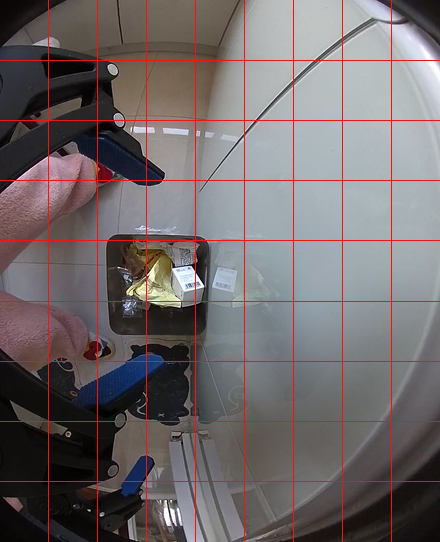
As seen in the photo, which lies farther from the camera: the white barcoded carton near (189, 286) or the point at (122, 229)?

point at (122, 229)

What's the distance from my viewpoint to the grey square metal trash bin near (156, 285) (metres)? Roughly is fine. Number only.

0.38

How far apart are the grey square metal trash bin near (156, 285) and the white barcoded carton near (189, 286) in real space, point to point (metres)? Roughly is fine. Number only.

0.06

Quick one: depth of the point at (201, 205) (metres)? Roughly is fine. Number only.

0.59

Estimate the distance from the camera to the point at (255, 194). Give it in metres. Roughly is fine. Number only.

0.19

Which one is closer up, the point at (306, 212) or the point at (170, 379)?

point at (306, 212)

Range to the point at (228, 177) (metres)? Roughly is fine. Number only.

0.29

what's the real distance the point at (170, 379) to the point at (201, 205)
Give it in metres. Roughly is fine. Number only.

0.73

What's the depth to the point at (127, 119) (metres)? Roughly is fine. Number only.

0.59

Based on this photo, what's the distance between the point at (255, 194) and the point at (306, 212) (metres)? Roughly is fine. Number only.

0.09

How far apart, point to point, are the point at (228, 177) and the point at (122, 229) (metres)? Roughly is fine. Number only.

0.53

